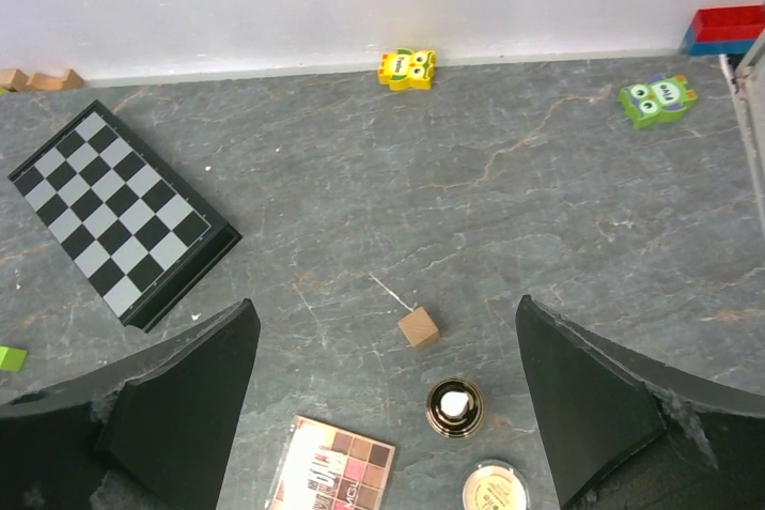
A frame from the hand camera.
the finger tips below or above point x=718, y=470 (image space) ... above
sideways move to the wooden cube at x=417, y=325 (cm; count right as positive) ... +3
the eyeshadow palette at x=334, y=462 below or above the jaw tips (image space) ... below
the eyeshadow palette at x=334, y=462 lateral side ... left
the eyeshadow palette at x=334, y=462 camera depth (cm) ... 44
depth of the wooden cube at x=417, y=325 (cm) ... 45
